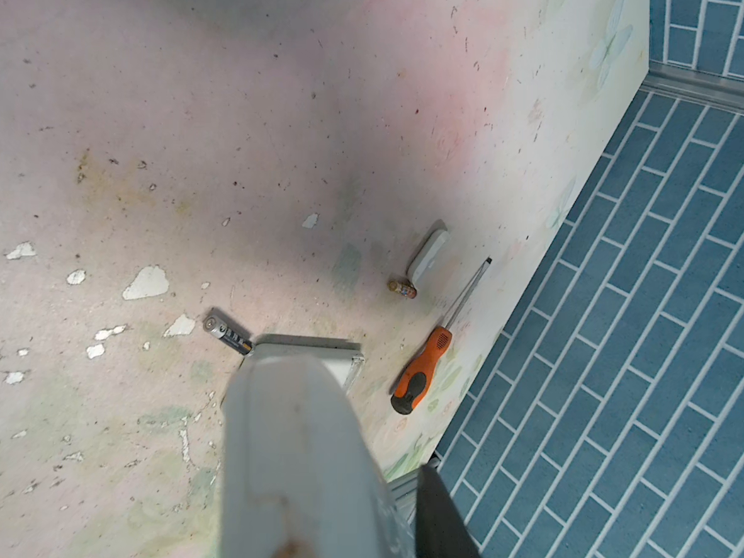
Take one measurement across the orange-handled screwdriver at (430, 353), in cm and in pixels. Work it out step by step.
Real size ≈ 18.6 cm
Opposite edges: (397, 411), (480, 266)
Size in the image = √((480 − 397)² + (411 − 266)²) = 167 px
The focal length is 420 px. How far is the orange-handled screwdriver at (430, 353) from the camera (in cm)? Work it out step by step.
Distance = focal length × real size / size in the image = 420 × 18.6 / 167 = 46.8 cm
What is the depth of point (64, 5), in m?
0.142
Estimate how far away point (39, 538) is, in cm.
22.9
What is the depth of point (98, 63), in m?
0.156
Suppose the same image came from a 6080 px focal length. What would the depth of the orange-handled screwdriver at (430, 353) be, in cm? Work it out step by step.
Distance = focal length × real size / size in the image = 6080 × 18.6 / 167 = 677.2 cm
